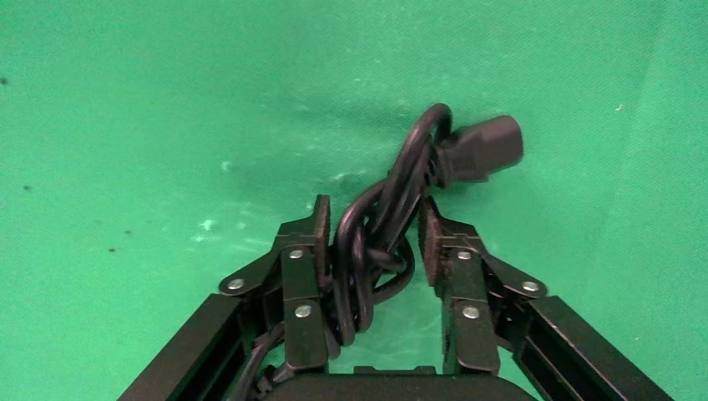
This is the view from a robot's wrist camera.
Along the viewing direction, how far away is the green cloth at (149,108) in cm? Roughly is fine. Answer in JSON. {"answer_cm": 15}
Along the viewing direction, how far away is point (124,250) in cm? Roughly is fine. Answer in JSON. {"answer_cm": 16}
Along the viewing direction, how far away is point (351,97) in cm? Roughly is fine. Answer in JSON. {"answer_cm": 15}
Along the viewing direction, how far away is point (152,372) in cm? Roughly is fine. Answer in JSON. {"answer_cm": 8}
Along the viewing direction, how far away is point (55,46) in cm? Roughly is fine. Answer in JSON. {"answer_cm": 14}
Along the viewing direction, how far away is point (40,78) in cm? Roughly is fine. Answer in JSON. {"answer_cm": 14}
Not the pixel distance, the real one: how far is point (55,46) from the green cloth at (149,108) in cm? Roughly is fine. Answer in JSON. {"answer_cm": 4}
